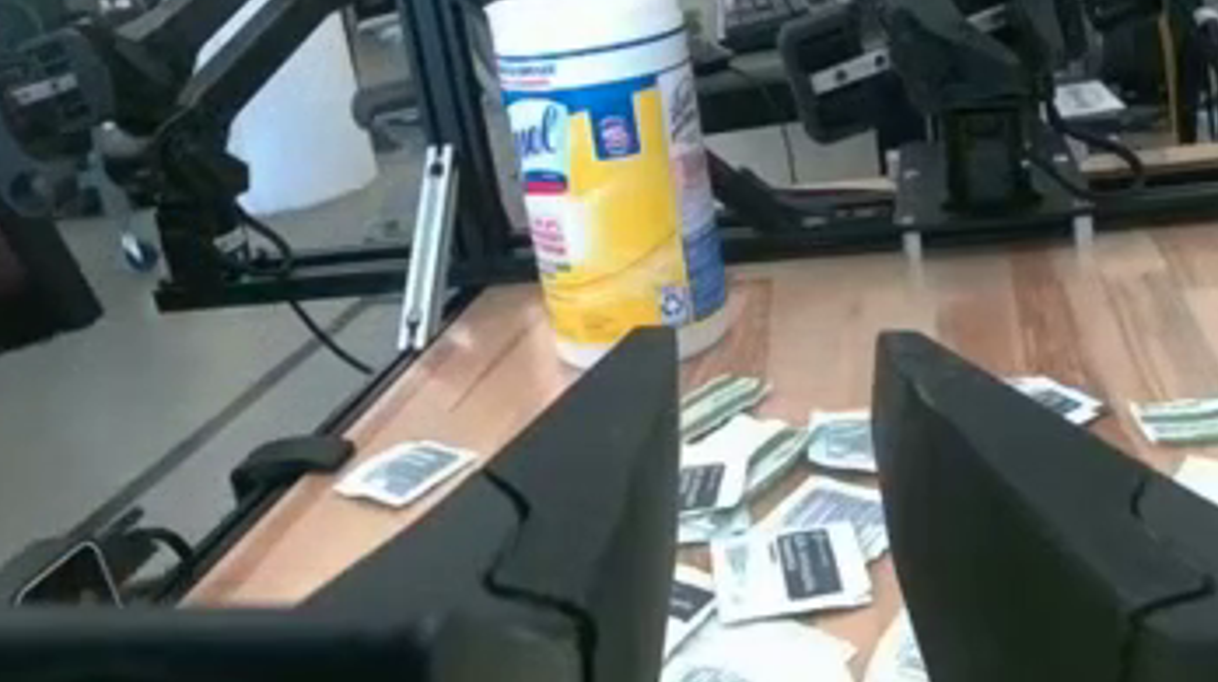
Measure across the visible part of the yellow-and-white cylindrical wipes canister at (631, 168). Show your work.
Real size ≈ 9.6 cm
Opposite edges: (524, 189), (706, 154)
Size in pixels = √((706 - 524)² + (189 - 154)²) = 185 px
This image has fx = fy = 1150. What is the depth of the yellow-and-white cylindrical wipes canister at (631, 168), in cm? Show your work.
Depth = focal length · real size / size in pixels = 1150 · 9.6 / 185 = 59.7 cm
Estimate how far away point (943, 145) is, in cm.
69.4
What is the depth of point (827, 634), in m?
0.377
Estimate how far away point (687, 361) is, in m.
0.606
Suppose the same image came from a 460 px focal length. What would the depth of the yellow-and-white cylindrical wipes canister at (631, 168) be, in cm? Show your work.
Depth = focal length · real size / size in pixels = 460 · 9.6 / 185 = 23.9 cm
